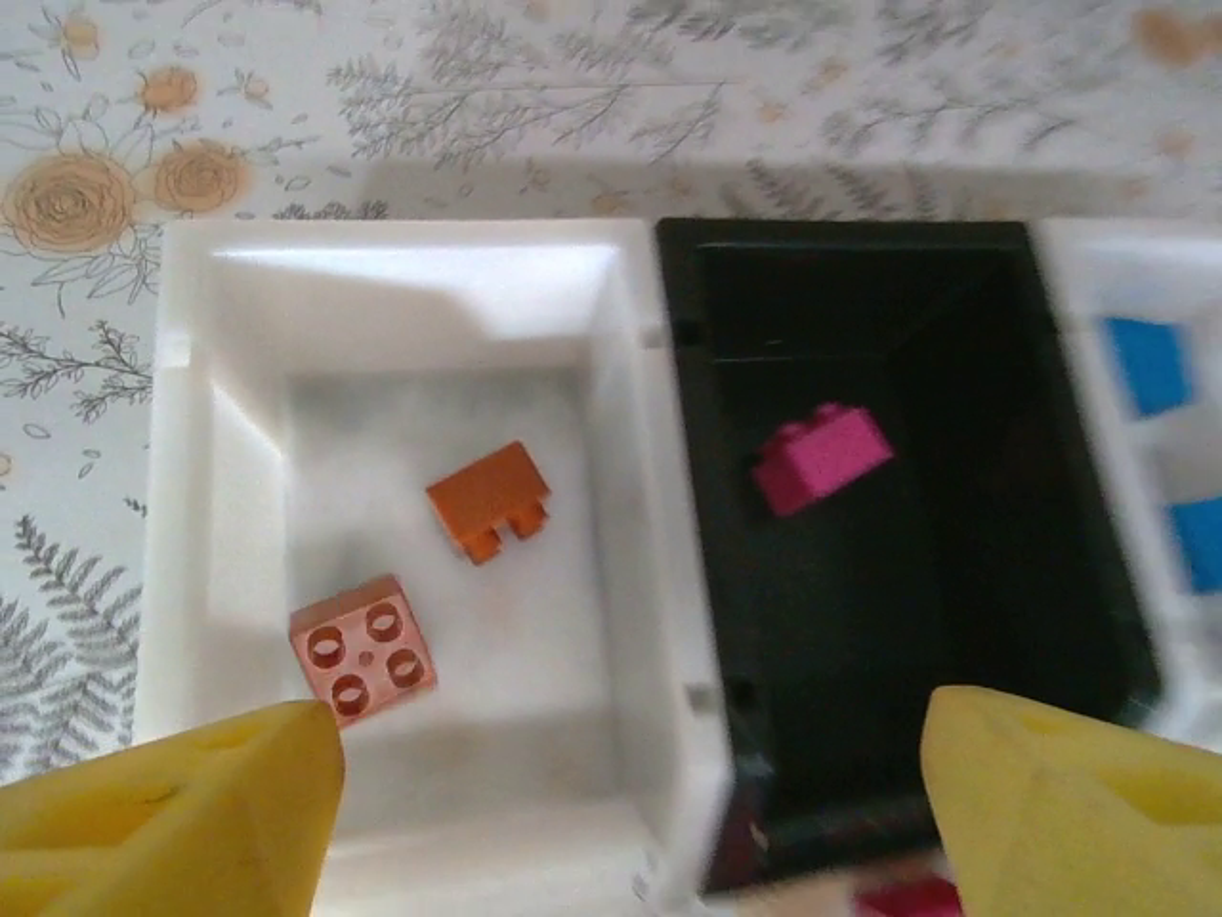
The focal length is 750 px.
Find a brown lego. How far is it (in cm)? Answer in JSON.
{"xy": [499, 488], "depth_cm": 21.8}
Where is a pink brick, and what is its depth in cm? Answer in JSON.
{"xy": [812, 457], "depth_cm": 23.8}
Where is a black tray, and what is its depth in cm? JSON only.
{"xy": [961, 564], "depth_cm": 25.2}
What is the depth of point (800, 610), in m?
0.26
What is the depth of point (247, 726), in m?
0.08
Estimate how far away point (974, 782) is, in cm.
8.2
